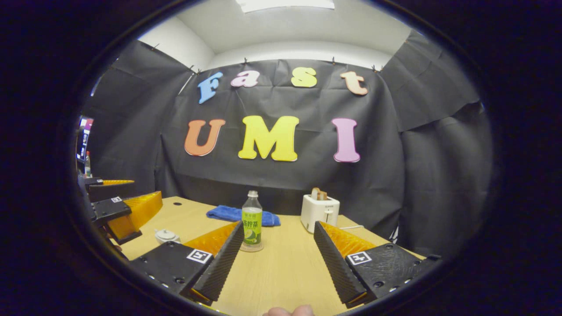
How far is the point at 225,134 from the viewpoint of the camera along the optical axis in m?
0.864

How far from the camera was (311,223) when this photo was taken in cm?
52.0

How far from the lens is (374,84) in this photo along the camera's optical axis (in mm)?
796

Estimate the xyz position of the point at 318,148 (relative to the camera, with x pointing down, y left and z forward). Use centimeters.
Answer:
(-8.8, -21.2, 78.6)

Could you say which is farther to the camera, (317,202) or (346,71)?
(346,71)

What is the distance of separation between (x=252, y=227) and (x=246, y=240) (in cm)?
5.9

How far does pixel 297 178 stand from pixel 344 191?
0.932 feet

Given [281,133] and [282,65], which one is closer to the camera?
[281,133]

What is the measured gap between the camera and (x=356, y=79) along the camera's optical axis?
863 mm

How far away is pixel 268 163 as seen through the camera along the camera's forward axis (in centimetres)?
80.1

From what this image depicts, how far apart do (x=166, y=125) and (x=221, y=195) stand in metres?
0.940

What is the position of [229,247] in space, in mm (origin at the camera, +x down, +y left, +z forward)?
(81, 43, 90)

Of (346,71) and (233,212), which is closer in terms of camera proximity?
(233,212)

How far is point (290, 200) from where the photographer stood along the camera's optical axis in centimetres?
76.9

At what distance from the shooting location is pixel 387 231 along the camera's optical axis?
24.51 inches

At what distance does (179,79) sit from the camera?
98.5cm

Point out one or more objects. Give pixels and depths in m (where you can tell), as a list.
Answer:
- teapot (166,235)
- bottle (252,224): 0.362 m
- coaster (251,249): 0.345 m

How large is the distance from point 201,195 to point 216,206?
0.131m
